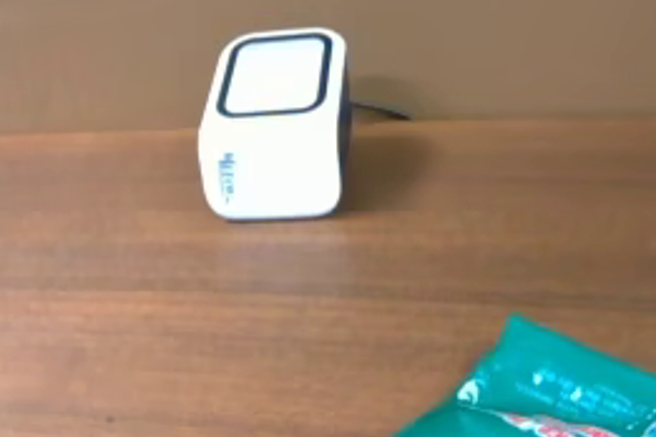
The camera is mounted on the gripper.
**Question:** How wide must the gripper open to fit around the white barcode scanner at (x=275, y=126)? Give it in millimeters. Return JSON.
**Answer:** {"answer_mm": 94}

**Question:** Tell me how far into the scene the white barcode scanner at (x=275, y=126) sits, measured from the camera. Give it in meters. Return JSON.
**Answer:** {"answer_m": 0.502}

